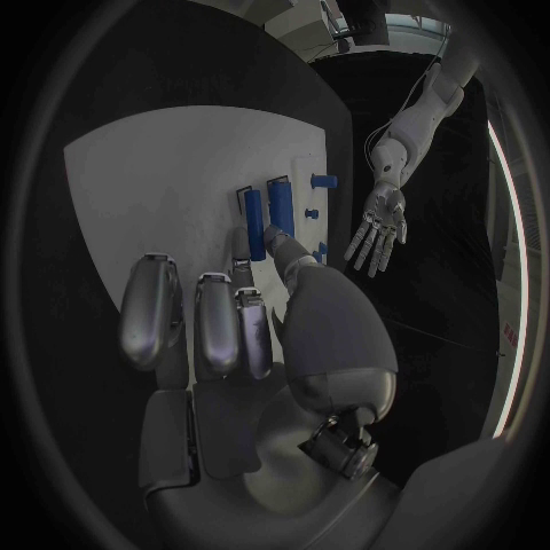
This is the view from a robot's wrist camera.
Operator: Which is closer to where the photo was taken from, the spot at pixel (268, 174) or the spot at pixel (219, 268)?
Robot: The spot at pixel (219, 268), by the look of it.
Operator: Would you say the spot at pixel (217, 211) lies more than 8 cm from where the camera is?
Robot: Yep.
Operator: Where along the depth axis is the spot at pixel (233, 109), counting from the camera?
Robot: The camera is 12.5 cm from the spot at pixel (233, 109).
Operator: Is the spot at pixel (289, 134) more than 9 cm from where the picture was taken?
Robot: Yep.
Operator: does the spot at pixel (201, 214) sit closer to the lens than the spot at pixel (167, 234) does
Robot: Nope.
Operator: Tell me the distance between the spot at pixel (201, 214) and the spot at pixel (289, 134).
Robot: Looks like 17.5 cm.
